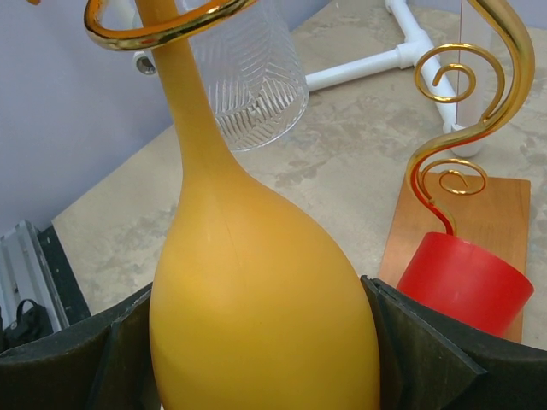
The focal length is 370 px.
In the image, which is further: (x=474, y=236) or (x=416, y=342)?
(x=474, y=236)

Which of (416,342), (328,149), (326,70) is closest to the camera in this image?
(416,342)

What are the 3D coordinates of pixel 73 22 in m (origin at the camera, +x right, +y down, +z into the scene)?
(-0.285, -0.260, 0.530)

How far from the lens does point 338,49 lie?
631mm

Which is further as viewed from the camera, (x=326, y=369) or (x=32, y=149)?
(x=32, y=149)

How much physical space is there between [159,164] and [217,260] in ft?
1.812

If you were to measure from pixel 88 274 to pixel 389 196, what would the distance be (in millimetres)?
413

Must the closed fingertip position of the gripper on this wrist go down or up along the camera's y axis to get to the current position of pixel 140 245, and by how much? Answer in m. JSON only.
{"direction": "down", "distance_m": 0.028}

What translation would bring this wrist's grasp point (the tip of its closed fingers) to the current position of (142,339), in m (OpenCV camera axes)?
(-0.036, 0.009, -0.046)

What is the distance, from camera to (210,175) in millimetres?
92

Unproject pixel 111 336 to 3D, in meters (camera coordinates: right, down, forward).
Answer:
(-0.037, 0.030, 0.084)

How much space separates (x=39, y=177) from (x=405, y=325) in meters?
0.659

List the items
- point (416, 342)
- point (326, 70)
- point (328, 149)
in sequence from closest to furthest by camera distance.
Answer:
point (416, 342), point (328, 149), point (326, 70)

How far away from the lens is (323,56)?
631 mm

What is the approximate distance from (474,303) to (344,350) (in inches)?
7.79

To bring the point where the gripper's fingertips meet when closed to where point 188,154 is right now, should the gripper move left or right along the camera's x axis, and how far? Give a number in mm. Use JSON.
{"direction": "left", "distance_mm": 20}

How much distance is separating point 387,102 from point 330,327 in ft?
1.587

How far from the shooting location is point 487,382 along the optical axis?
0.061 m

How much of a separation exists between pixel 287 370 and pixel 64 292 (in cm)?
52.4

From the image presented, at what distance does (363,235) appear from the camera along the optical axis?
0.408 m

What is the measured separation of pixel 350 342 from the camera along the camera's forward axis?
9.4 cm

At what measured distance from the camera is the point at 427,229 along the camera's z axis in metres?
0.370

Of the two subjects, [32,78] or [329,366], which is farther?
[32,78]

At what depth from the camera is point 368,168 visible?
460 millimetres

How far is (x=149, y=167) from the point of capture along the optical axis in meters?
0.607

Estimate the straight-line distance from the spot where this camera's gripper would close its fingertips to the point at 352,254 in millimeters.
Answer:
267

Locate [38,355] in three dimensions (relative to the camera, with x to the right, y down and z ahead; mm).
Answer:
(-42, 27, 66)
